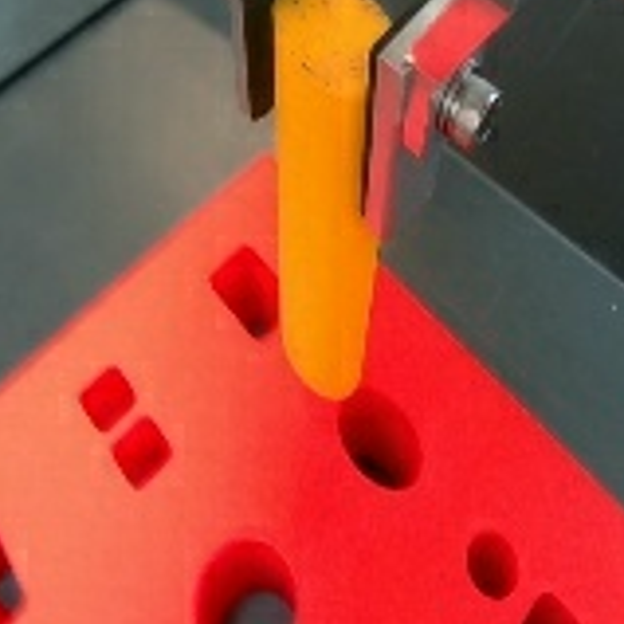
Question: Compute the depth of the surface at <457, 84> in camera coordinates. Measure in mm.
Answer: 107 millimetres

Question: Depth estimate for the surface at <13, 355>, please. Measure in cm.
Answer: 31.8 centimetres

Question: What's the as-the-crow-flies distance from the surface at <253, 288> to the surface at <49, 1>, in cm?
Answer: 25.4 centimetres

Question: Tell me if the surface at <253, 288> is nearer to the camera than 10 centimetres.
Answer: No

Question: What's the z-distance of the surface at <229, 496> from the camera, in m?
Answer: 0.232 metres

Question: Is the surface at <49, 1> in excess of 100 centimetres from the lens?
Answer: No

